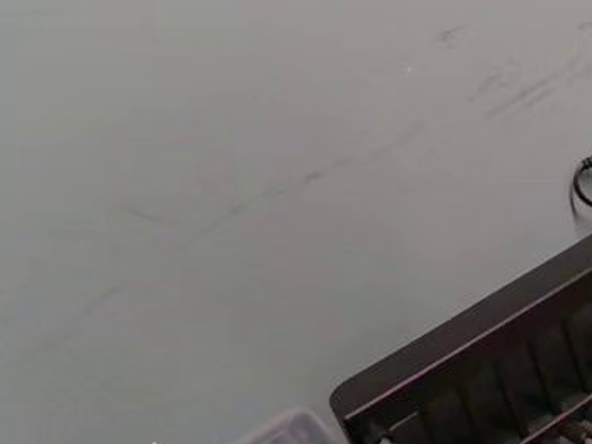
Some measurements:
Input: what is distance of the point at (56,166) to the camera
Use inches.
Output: It's roughly 14.8 in from the lens.
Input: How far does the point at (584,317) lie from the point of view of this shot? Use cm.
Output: Roughly 39.3 cm.
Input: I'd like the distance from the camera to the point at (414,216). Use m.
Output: 0.443 m or so.
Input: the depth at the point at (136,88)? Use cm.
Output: That's 37.4 cm.
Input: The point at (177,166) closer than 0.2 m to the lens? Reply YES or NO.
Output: NO
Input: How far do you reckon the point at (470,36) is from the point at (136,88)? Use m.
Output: I'd say 0.210 m.
